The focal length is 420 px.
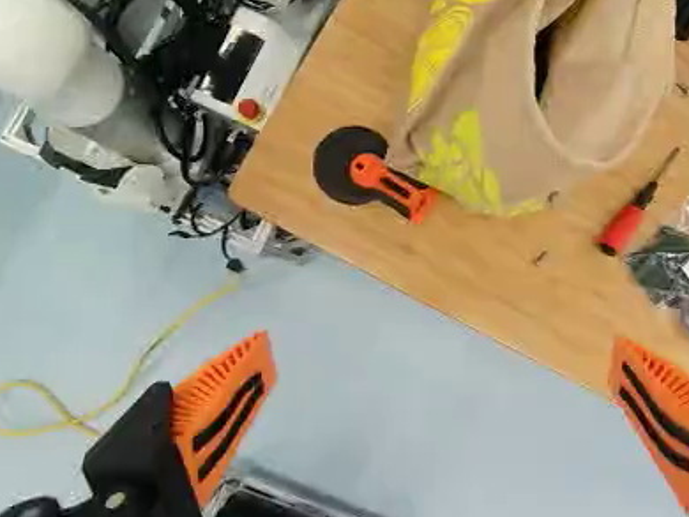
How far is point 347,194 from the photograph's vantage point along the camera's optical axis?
0.487 meters

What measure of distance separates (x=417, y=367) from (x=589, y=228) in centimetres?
73.5

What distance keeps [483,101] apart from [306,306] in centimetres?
96.6

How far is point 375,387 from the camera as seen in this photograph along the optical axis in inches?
44.11

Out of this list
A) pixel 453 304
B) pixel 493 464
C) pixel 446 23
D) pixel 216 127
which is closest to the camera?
pixel 446 23

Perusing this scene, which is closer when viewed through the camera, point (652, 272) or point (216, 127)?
point (652, 272)

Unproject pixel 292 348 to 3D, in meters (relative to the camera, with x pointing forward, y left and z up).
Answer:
(1.155, 0.128, -0.233)

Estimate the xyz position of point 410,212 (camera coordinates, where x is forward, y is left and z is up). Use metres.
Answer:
(0.473, -0.074, 0.051)

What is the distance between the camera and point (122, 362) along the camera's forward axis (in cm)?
121.0

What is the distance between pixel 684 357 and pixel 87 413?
4.304 feet

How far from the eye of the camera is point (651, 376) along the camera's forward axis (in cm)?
9.7

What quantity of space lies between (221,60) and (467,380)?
893mm

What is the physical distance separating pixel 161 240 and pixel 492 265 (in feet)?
3.203

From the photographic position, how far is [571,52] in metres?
0.228

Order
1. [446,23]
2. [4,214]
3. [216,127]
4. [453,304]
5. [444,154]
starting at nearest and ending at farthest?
[444,154] → [446,23] → [453,304] → [216,127] → [4,214]

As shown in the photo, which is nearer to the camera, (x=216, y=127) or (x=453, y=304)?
(x=453, y=304)

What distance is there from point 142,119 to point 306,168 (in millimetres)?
331

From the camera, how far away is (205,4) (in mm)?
785

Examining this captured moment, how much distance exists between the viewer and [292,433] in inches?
45.00

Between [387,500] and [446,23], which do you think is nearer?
[446,23]

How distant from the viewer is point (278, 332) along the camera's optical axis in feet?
3.826

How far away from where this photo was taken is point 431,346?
3.629 feet

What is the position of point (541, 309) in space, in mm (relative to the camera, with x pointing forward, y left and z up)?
(457, -225, -60)
